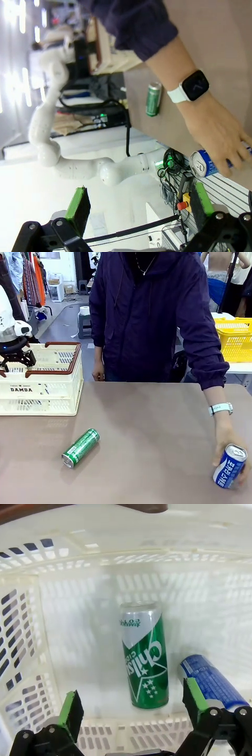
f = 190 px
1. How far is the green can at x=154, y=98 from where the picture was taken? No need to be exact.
0.7m
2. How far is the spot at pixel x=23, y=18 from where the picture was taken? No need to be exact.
2.4m
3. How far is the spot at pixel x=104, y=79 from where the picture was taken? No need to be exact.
1.6m
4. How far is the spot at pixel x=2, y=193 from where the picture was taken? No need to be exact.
1.7m
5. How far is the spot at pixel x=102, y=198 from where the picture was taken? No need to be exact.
1.9m
